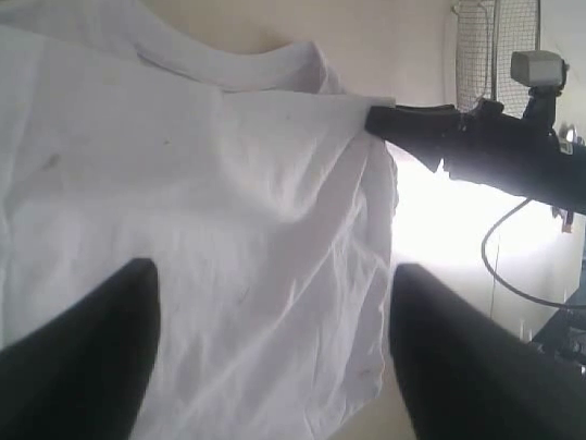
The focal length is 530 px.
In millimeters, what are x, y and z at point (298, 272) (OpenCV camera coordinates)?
(4, 39, 397)

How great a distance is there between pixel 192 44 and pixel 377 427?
0.46 m

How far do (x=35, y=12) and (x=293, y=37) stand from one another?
195mm

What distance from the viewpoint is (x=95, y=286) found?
267 mm

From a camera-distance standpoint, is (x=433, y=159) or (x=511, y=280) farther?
(x=511, y=280)

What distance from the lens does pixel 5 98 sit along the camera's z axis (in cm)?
21.1

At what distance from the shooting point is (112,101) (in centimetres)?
24.8

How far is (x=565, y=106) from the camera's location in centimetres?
132.3

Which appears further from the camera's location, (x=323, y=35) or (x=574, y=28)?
(x=574, y=28)

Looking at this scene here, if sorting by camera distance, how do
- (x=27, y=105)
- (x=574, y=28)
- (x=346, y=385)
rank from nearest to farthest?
1. (x=27, y=105)
2. (x=346, y=385)
3. (x=574, y=28)

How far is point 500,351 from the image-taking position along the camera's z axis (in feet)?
0.28

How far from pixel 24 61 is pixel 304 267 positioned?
0.24m

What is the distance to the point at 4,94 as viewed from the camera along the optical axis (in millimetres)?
211

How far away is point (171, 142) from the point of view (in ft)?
0.91

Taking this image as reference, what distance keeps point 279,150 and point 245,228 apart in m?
0.06

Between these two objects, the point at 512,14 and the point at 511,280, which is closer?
the point at 512,14

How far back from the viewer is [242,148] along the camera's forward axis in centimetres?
32.7

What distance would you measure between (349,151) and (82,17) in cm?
24.7

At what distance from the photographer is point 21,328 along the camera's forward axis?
0.787 ft

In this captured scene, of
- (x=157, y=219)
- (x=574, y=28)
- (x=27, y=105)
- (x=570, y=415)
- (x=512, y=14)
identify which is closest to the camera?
(x=570, y=415)

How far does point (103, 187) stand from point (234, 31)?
0.13 meters

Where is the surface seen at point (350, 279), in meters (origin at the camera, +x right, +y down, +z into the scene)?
(0.051, 0.052, 0.476)

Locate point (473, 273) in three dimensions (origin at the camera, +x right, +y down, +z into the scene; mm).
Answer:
(272, 80, 819)
